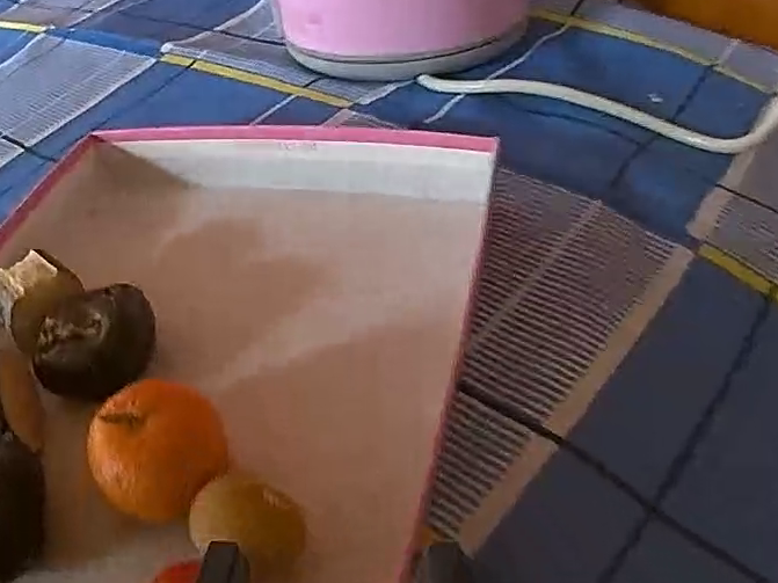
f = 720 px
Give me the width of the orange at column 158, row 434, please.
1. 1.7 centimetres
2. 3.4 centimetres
2
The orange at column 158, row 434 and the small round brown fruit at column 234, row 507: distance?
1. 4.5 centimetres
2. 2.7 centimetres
2
